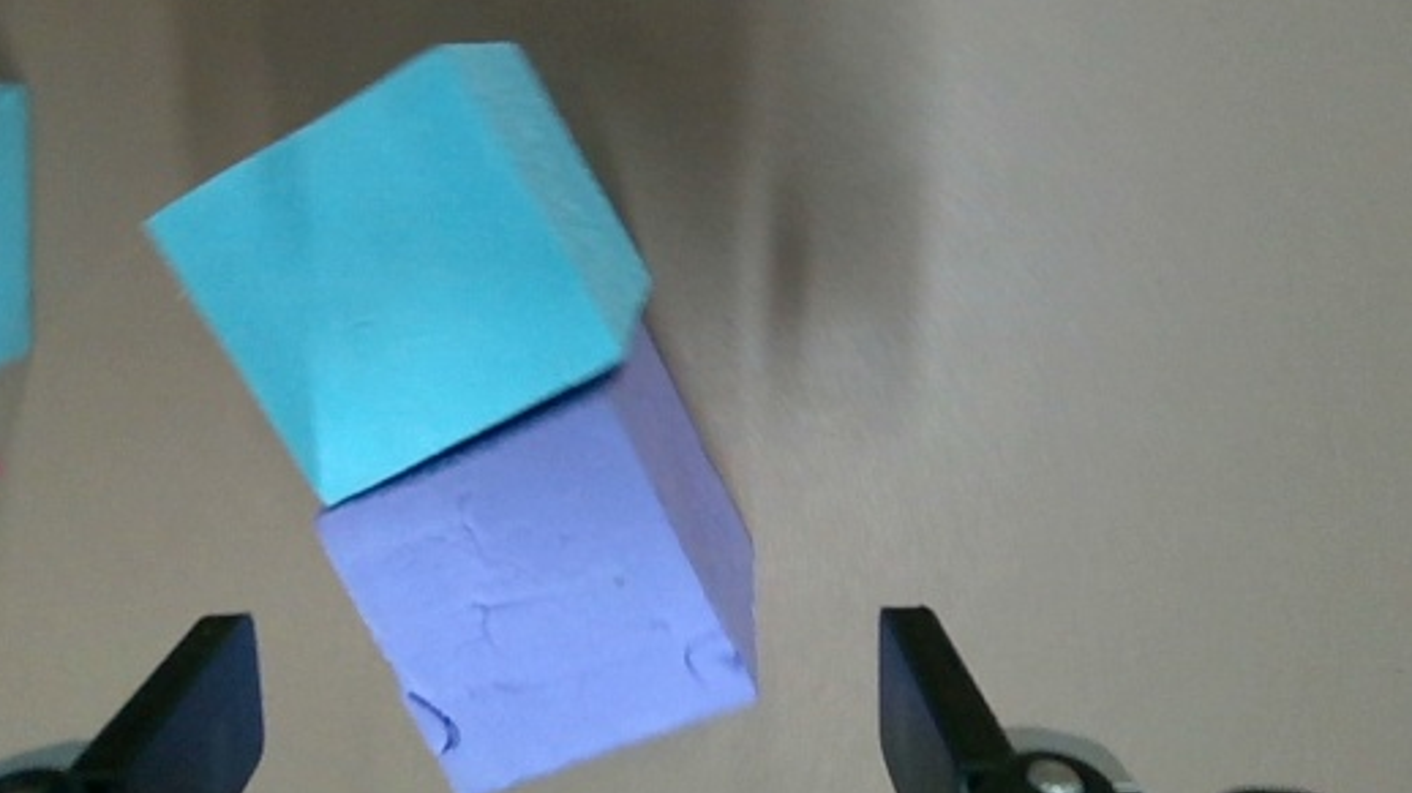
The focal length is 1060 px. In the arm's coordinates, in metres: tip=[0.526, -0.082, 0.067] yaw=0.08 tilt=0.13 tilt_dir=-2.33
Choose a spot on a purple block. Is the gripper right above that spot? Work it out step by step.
Purple block: at (554, 584)
Where the gripper would land: (589, 559)
Gap right in the image ≈ -0.006 m
Gap up in the image ≈ -0.006 m
Image right, in the arm's axes = (cos(yaw), sin(yaw)) = (cos(0.08), sin(0.08)) = (0.997, 0.080)
Image up, in the arm's axes = (-sin(yaw), cos(yaw)) = (-0.080, 0.997)
Move = gap right × image right + gap up × image up = -0.006 × (0.997, 0.080) + (-0.006) × (-0.080, 0.997) = (-0.006, -0.006) m
New position = tip + move = (0.526, -0.082) + (-0.006, -0.006) = (0.520, -0.088) m
Length of the move = √((-0.006)² + (-0.006)²) = 0.008 m
Lined up (within 0.02 m)? 0.008 < 0.02, so yes
